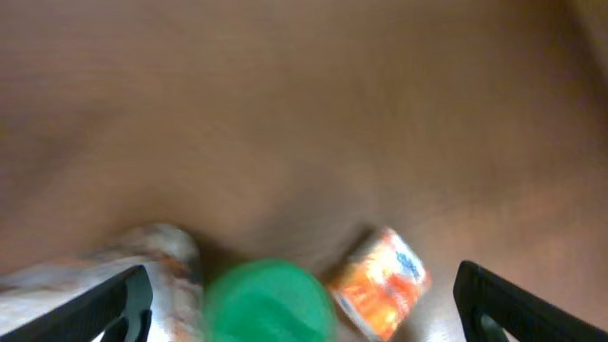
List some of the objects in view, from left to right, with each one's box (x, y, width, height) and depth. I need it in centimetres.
green round lid: [203, 260, 132, 82], 14.5 cm
orange snack packet: [331, 228, 99, 113], 24.0 cm

